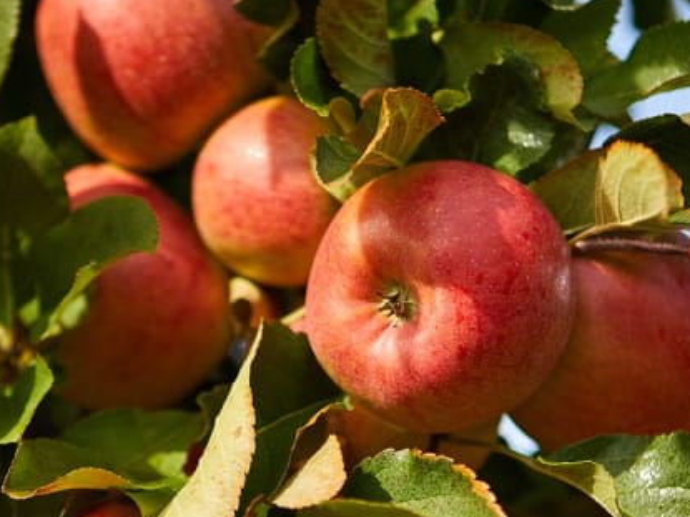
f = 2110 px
Quick one: is the apple at <439, 296> under 9.8 cm wide? Format: JSON
Answer: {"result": true}
How far does the apple at <439, 296> lie from the point of view of this shot, in centimetres? Format: JSON
Answer: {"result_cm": 56.9}
